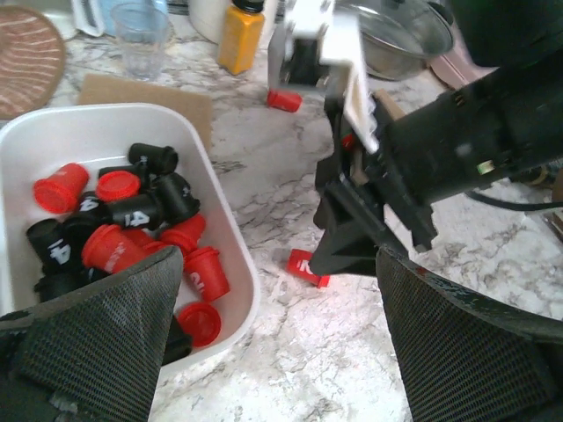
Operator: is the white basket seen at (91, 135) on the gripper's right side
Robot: no
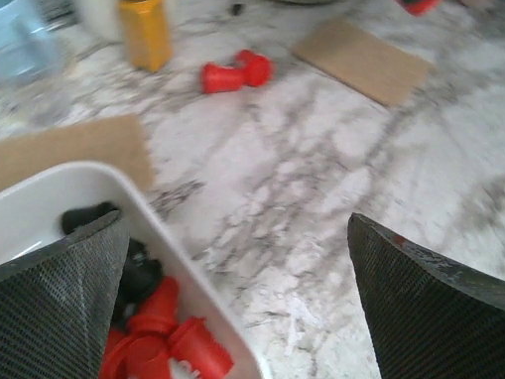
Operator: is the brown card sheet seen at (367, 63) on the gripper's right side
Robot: yes
